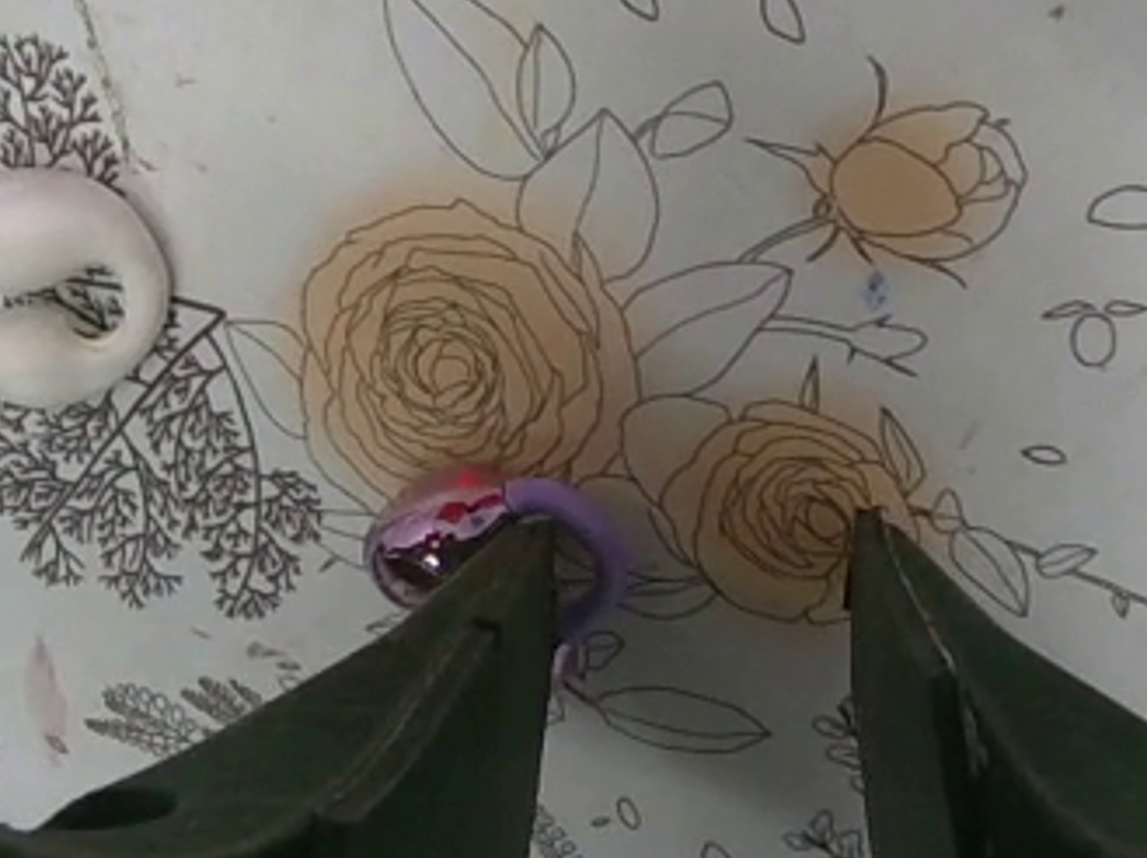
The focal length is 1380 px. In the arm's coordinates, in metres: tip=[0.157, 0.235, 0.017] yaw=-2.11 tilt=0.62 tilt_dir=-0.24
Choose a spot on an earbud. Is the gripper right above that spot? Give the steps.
Earbud: at (26, 228)
Going straight down, the gripper lands at: (713, 533)
Error right in the image ≈ -0.072 m
Error up in the image ≈ 0.035 m
Image right, in the arm's axes = (cos(yaw), sin(yaw)) = (cos(-2.11), sin(-2.11)) = (-0.513, -0.858)
Image up, in the arm's axes = (-sin(yaw), cos(yaw)) = (0.858, -0.513)
Move = error right · image right + error up · image up = -0.072 · (-0.513, -0.858) + 0.035 · (0.858, -0.513) = (0.067, 0.044) m
New position = tip + move = (0.157, 0.235) + (0.067, 0.044) = (0.224, 0.279) m
Distance to move = √(0.067² + 0.044²) = 0.080 m
Lined up (within 0.02 m)? 0.080 ≥ 0.02, so no
